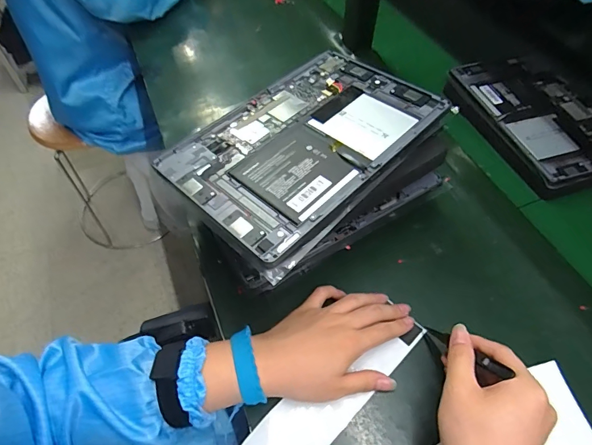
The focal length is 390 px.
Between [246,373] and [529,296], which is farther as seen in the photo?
[529,296]

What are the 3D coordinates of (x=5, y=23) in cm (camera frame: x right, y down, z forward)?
(-127.5, -87.3, 172.2)

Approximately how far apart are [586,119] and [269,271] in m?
0.543

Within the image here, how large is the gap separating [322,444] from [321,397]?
0.143ft

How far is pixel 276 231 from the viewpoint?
31.8 centimetres

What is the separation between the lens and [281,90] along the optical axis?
0.432 m

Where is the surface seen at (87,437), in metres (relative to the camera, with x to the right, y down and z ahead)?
(-0.174, 0.179, 0.327)

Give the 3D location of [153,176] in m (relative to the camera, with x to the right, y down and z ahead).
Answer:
(-0.421, -0.137, 1.158)

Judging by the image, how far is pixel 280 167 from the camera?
0.360 metres

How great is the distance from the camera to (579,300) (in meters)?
0.419

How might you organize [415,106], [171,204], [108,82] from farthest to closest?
[171,204]
[108,82]
[415,106]

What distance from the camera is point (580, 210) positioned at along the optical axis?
1.657 ft

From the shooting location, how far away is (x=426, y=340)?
0.405 m

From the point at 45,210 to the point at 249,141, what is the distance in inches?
54.69

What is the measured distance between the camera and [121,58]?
899 millimetres

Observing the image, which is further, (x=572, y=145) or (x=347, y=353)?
(x=572, y=145)

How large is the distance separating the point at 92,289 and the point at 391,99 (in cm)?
128.1

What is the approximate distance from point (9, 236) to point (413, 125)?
4.975 ft

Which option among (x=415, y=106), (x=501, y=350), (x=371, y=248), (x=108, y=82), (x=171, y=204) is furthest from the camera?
(x=171, y=204)

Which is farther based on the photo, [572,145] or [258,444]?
[572,145]

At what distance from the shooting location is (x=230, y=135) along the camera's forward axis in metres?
0.390

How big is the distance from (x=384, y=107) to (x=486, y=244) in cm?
20.4

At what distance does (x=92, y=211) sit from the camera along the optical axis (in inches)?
54.62
